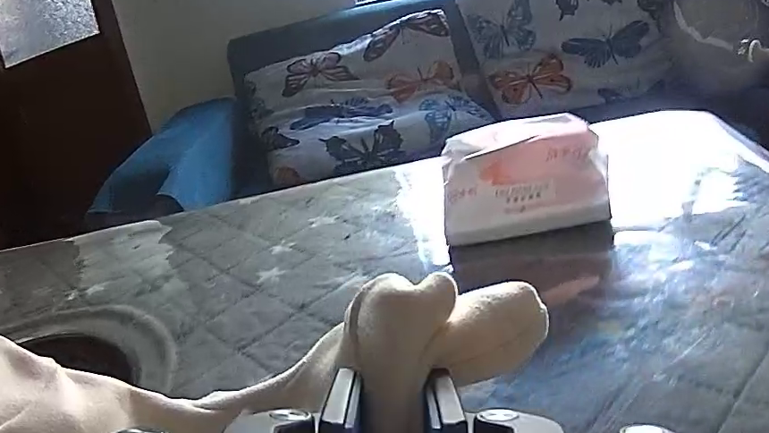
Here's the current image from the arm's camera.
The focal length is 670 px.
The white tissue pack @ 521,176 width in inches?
4.4 inches.
